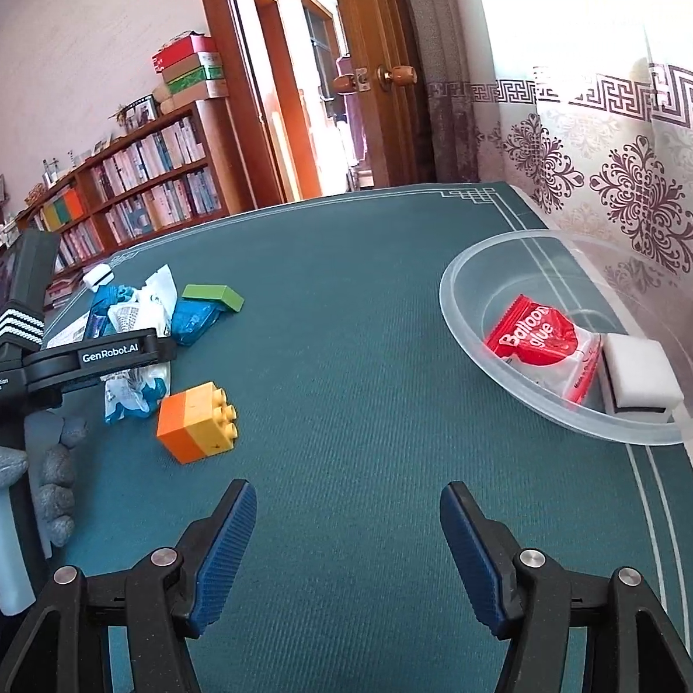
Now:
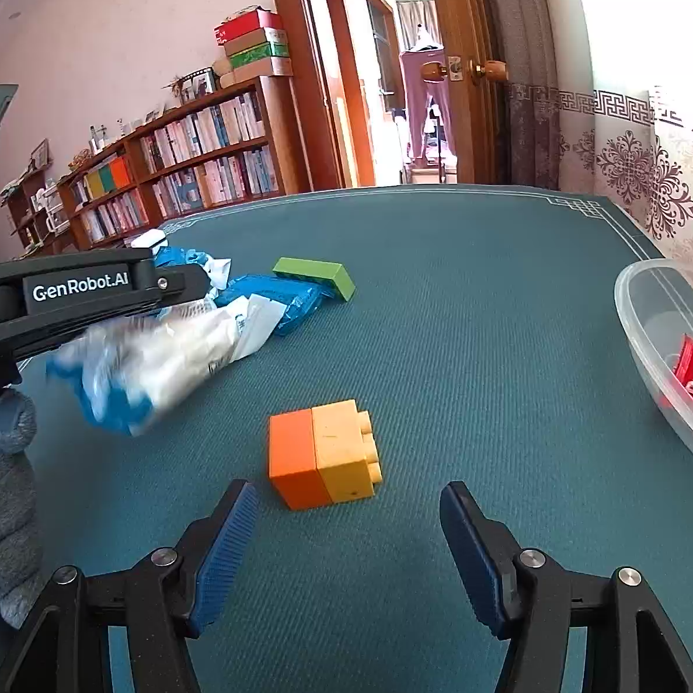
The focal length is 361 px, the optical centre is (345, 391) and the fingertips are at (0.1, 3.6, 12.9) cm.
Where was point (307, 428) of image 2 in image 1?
[181, 404]
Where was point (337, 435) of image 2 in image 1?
[196, 405]
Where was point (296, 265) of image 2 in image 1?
[195, 291]
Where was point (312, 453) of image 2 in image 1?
[182, 419]
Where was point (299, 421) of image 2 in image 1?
[177, 399]
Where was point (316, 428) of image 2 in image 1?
[186, 403]
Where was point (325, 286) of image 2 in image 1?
[217, 304]
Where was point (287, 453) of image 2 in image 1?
[168, 421]
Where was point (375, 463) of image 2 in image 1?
[227, 423]
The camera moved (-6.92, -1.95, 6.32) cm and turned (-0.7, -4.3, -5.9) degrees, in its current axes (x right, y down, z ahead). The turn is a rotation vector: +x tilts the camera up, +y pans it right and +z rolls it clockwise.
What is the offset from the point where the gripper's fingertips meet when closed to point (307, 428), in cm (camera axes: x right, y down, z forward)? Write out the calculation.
Same point in image 1: (181, 404)
Lens distortion: too large to triangulate
Depth: about 14.7 cm
Right of the camera = (x - centre x) * depth / focal length = (307 - 345) * 14.7 / 361 = -1.5 cm
Down from the camera = (y - centre y) * depth / focal length = (428 - 391) * 14.7 / 361 = 1.5 cm
From the fingertips = (right, down, depth) - fingertips = (-1.5, 1.5, 14.7) - (0.1, 3.6, 12.9) = (-1.6, -2.1, 1.8) cm
Would closing now pinch that exact spot? no
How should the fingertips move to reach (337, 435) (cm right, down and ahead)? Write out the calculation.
Same point in image 1: (196, 405)
Lens distortion: too large to triangulate
Depth: about 14.3 cm
Right of the camera = (x - centre x) * depth / focal length = (337 - 345) * 14.3 / 361 = -0.3 cm
Down from the camera = (y - centre y) * depth / focal length = (435 - 391) * 14.3 / 361 = 1.7 cm
From the fingertips = (right, down, depth) - fingertips = (-0.3, 1.7, 14.3) - (0.1, 3.6, 12.9) = (-0.4, -1.9, 1.4) cm
Would closing now pinch that exact spot? no
